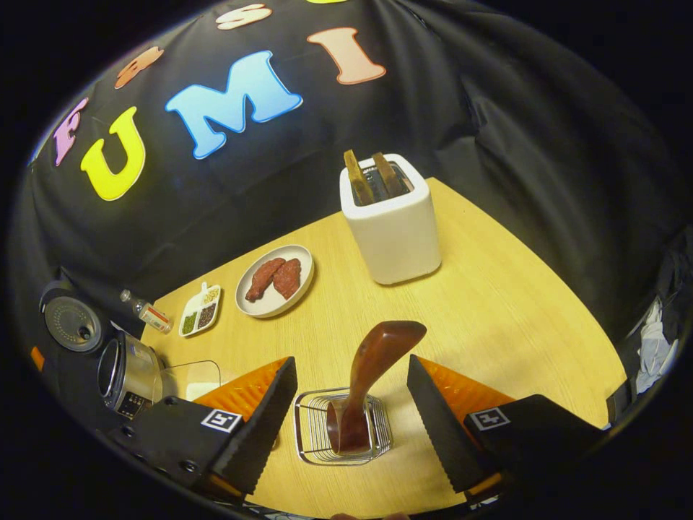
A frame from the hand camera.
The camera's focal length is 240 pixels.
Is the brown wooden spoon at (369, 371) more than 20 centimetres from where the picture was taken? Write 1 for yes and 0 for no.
0

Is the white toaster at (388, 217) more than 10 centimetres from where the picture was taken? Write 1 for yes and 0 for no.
1

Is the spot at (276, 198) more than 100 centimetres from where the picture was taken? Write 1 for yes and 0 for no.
0

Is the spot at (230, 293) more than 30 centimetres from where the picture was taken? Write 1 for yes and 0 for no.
1

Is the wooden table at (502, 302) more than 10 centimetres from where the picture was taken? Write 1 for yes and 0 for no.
1

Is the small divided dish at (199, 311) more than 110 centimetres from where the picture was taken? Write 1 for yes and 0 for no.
0

